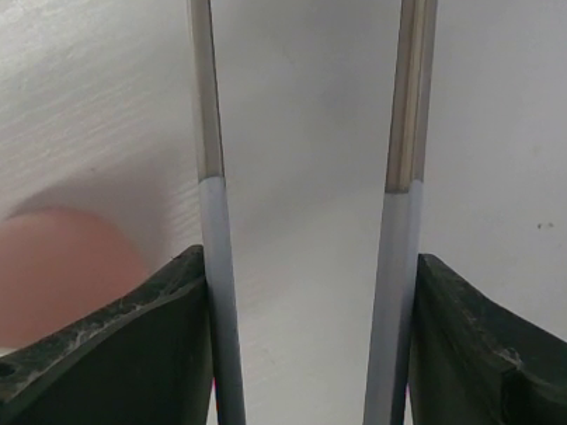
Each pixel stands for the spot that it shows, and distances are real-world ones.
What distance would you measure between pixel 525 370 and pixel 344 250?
18.5 centimetres

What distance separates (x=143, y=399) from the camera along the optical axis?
87 mm

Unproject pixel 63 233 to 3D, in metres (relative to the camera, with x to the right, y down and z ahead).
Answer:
(-0.073, 0.007, 0.207)

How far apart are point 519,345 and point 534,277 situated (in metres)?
0.215

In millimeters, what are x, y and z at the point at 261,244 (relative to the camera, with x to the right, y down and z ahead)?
(-8, 13, 251)

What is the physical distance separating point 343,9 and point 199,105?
63mm

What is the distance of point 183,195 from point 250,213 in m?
0.028

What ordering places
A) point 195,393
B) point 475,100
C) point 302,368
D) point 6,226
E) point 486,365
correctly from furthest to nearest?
point 302,368
point 475,100
point 6,226
point 195,393
point 486,365

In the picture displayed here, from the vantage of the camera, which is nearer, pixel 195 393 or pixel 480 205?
pixel 195 393

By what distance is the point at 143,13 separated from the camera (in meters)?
0.207

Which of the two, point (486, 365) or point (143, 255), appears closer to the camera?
point (486, 365)

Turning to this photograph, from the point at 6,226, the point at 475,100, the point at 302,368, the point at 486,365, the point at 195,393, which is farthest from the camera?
the point at 302,368

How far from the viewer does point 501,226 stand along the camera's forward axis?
0.873 feet

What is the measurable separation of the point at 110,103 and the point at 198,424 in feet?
0.429

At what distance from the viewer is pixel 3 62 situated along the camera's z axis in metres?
0.207

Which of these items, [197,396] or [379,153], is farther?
[379,153]

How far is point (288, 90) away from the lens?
0.226 metres

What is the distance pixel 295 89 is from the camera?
0.226 meters

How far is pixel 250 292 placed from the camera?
259 mm

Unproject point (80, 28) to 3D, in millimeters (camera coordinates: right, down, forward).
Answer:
(-68, -62, 206)

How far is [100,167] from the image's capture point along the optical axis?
0.227 meters

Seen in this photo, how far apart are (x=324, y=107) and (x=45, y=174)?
0.106 metres

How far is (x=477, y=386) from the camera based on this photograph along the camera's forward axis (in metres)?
0.080
